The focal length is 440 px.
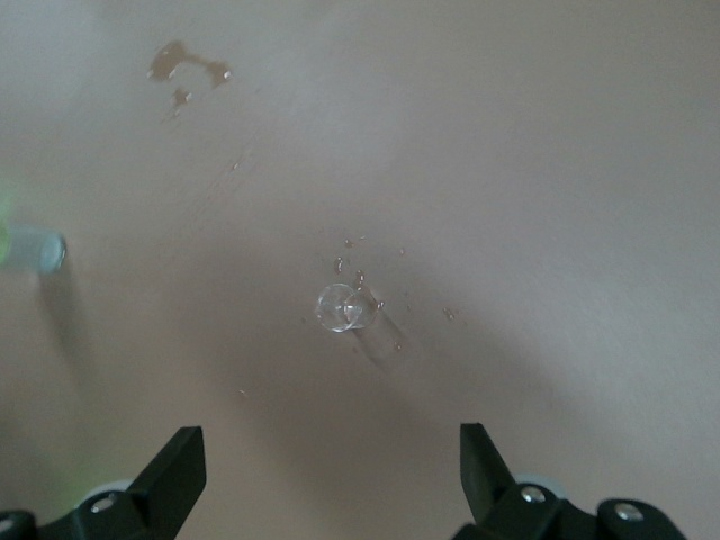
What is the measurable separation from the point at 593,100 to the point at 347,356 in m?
0.386

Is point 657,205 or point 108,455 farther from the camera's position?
point 108,455

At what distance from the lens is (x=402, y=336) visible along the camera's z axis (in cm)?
49.6

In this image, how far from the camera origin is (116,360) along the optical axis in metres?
0.657

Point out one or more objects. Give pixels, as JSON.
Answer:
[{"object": "small clear glass", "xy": [340, 306]}]

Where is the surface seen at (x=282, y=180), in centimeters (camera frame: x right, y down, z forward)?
(-10.6, -12.1, 57.9)

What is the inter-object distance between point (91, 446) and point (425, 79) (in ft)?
2.333

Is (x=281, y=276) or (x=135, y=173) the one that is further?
(x=135, y=173)

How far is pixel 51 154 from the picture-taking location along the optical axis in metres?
0.773

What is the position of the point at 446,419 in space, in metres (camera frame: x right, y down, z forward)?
(0.090, 0.159, 0.469)

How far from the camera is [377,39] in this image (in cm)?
54.9

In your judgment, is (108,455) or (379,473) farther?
(108,455)

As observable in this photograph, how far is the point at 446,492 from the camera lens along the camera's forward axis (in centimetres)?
46.1

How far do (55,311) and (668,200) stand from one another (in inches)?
34.43

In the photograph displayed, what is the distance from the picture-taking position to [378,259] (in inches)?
20.32

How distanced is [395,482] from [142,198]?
55.0 centimetres

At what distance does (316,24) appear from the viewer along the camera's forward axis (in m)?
0.587

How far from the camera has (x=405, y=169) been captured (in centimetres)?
51.5
